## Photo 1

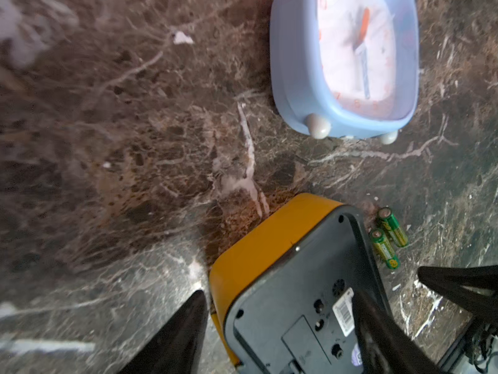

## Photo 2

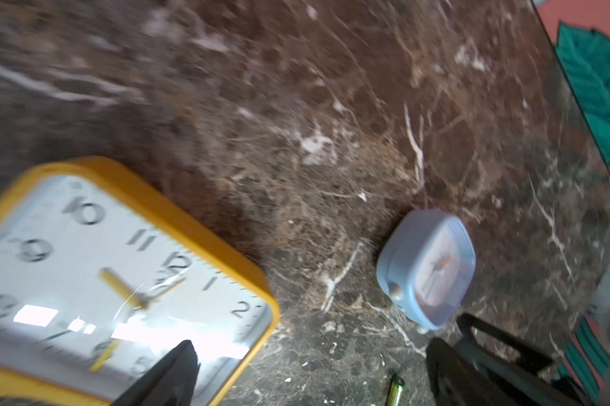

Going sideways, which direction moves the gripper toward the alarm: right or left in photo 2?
right
